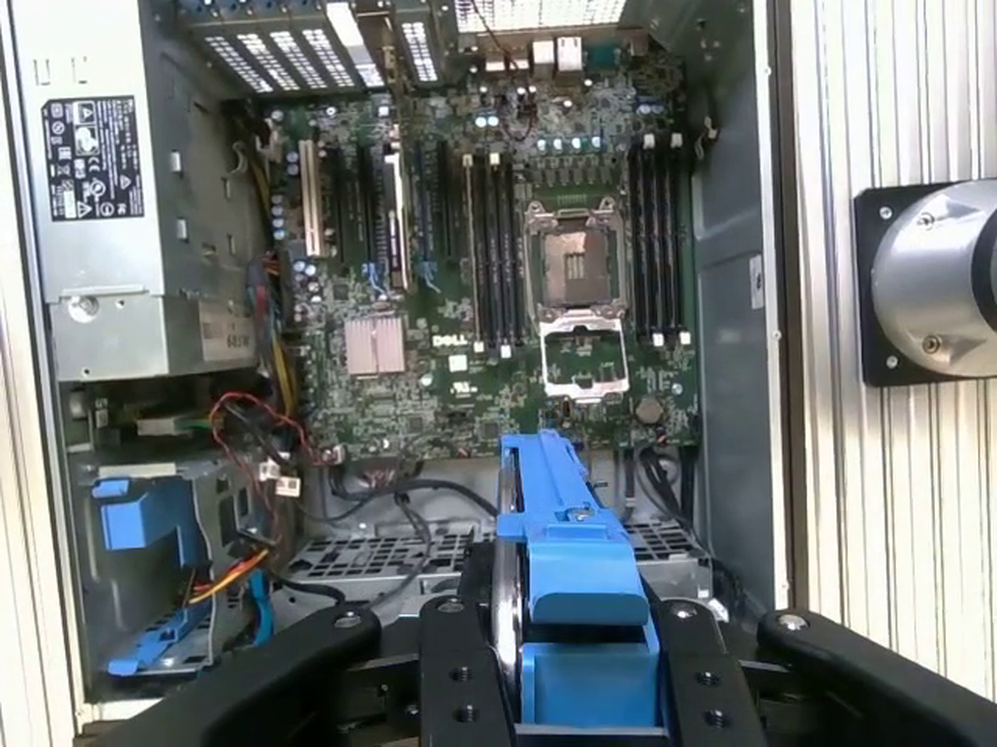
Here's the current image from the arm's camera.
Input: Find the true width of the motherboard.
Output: 31.2 centimeters
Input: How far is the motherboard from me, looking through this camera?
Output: 46.7 centimeters
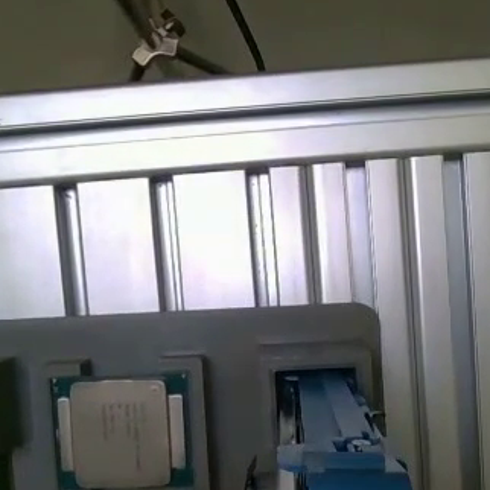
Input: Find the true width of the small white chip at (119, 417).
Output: 3.7 centimeters
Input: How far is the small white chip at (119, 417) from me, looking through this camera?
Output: 22.6 centimeters
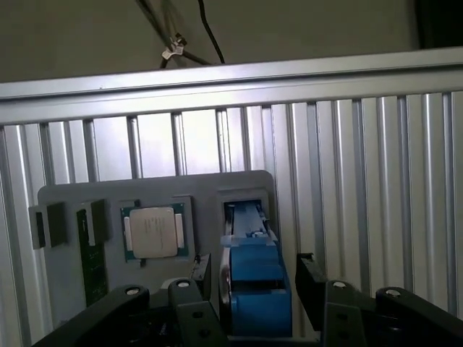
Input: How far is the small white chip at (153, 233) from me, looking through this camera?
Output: 23.3 centimeters
